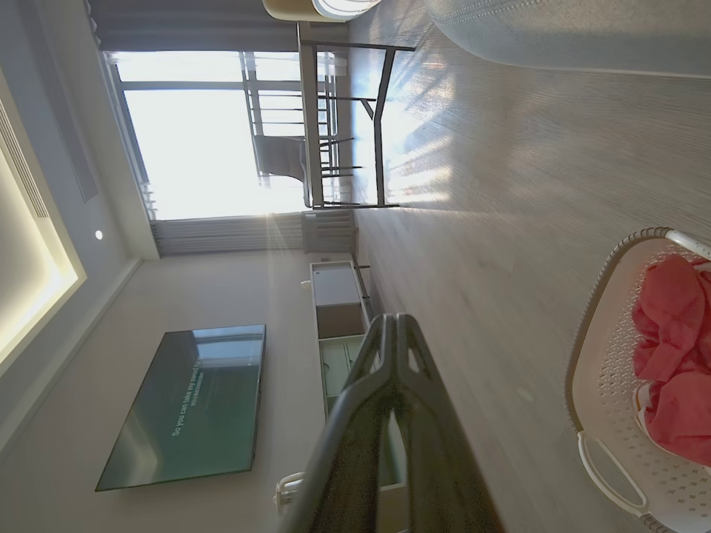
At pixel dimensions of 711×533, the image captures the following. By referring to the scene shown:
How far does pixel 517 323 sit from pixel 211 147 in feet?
13.680

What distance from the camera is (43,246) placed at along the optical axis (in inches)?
120.86

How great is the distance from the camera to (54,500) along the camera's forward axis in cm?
199.4

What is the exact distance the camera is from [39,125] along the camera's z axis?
3150 mm

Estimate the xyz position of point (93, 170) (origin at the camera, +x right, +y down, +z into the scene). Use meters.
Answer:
(-2.577, -0.950, 3.790)

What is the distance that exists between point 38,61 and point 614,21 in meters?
4.398

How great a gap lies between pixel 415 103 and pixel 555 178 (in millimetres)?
1011

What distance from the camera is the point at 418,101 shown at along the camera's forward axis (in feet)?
4.855

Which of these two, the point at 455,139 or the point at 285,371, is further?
the point at 285,371

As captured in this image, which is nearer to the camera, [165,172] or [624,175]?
[624,175]

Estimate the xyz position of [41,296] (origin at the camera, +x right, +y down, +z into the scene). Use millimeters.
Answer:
(-2398, 230, 2960)

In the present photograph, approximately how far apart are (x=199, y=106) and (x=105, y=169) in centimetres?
114.2

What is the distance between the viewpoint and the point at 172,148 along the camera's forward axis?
13.729 ft

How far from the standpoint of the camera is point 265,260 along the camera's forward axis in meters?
4.177

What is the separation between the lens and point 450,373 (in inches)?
54.50

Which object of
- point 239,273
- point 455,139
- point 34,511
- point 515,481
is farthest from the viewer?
point 239,273

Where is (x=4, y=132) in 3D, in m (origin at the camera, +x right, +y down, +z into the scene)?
(-2.525, -0.965, 2.763)

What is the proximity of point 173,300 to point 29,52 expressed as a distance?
2326 mm

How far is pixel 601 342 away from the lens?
41.8 centimetres

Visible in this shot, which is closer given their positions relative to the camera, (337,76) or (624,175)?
(624,175)

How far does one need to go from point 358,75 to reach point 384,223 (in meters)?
1.499

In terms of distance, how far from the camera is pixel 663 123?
43.8 centimetres

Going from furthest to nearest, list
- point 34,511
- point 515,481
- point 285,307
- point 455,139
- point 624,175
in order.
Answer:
point 285,307 > point 34,511 > point 455,139 > point 515,481 > point 624,175
